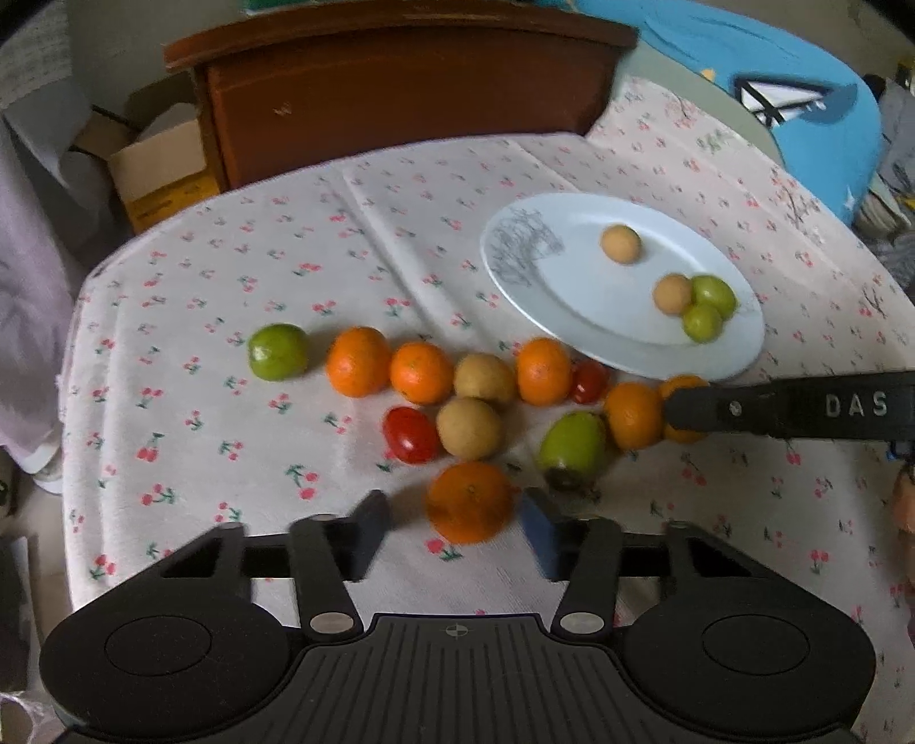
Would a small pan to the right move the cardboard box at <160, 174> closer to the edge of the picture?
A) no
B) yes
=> B)
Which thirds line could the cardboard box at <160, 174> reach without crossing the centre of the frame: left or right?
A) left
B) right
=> A)
